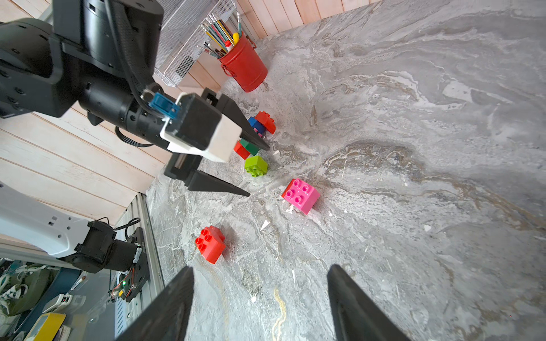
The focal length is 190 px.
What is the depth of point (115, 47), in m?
0.160
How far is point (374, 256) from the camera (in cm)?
20.2
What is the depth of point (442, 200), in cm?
19.0
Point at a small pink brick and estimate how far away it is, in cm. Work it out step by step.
Location: (300, 194)
Edges: (287, 186), (314, 204)
Size in pixels = √((314 - 287)² + (204 - 186)²) = 32 px
Actual size ≈ 4.4 cm
Distance from the camera = focal length × actual size / size in pixels = 190 × 4.4 / 32 = 26.1 cm
